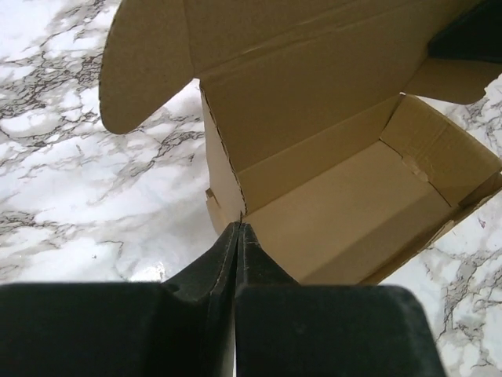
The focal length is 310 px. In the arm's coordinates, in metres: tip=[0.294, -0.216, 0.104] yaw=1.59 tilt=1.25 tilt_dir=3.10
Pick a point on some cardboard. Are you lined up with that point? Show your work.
Cardboard: at (347, 174)
Spot straight below the gripper: (221, 259)
Error right in the picture ≈ 0.104 m
Error up in the picture ≈ 0.074 m
Picture right, in the arm's axes = (cos(yaw), sin(yaw)) = (cos(1.59), sin(1.59)) = (-0.019, 1.000)
Picture up, in the arm's axes = (-sin(yaw), cos(yaw)) = (-1.000, -0.019)
Move = error right · picture right + error up · picture up = 0.104 · (-0.019, 1.000) + 0.074 · (-1.000, -0.019) = (-0.076, 0.103) m
Goal = tip + move = (0.294, -0.216) + (-0.076, 0.103) = (0.218, -0.113) m
Distance to move = √((-0.076)² + 0.103²) = 0.128 m
Lined up (within 0.02 m)? 0.128 ≥ 0.02, so no
